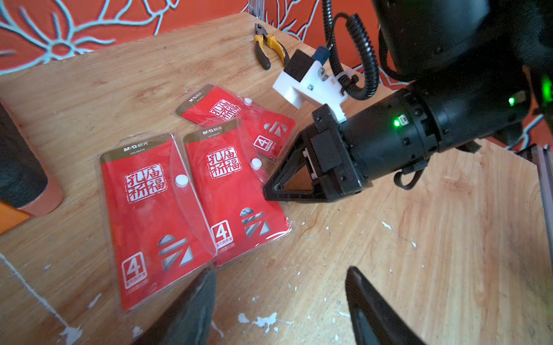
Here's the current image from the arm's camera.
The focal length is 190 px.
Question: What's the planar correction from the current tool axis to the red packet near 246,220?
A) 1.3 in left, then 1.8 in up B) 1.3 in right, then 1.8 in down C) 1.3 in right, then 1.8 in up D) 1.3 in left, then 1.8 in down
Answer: D

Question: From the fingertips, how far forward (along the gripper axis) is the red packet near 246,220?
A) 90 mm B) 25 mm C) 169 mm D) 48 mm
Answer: A

